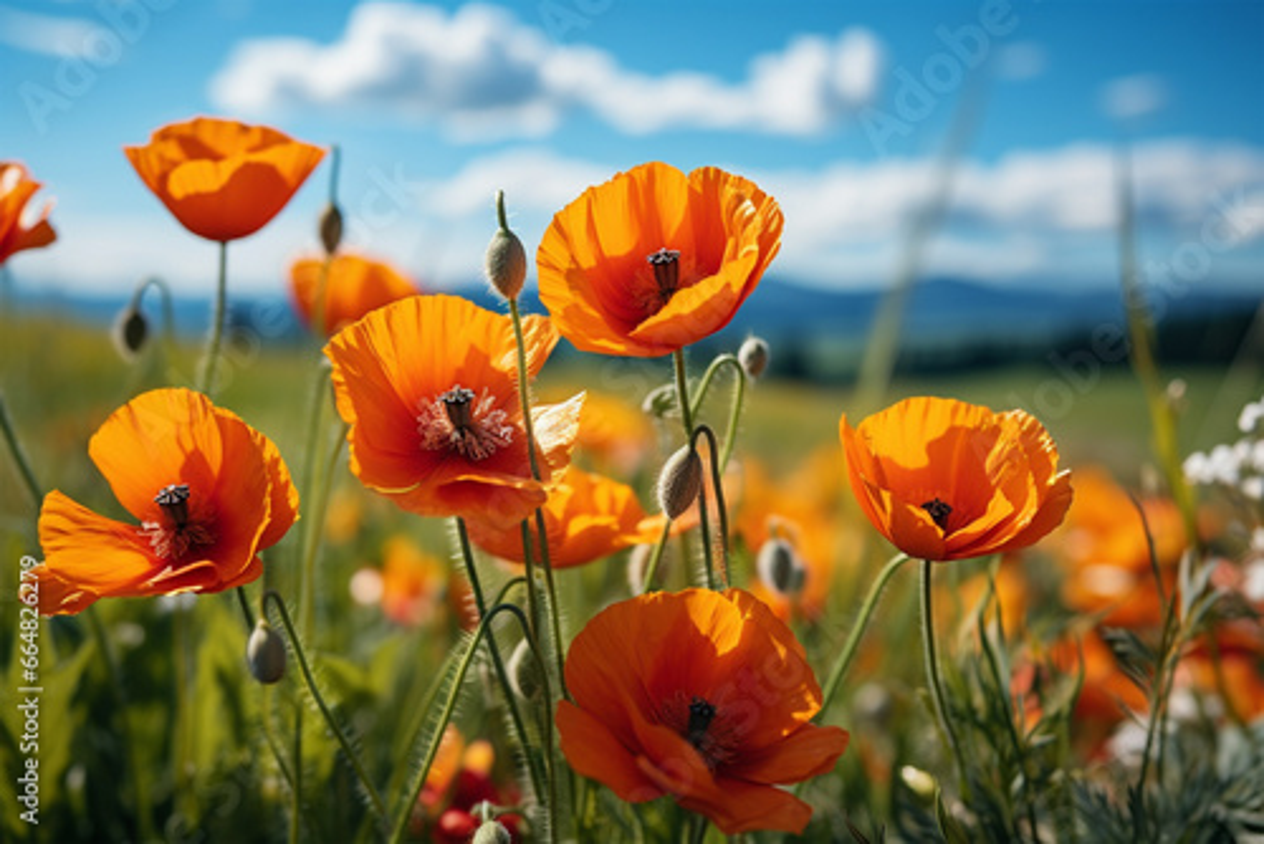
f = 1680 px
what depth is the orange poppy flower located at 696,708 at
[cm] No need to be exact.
Roughly 39 centimetres.
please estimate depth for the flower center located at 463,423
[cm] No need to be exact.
Roughly 41 centimetres.
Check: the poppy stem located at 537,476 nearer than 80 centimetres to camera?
Yes.
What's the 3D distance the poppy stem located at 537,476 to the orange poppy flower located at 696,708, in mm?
Roughly 66 millimetres.
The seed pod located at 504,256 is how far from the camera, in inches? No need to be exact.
Roughly 16 inches.
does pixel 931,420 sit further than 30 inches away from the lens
No.
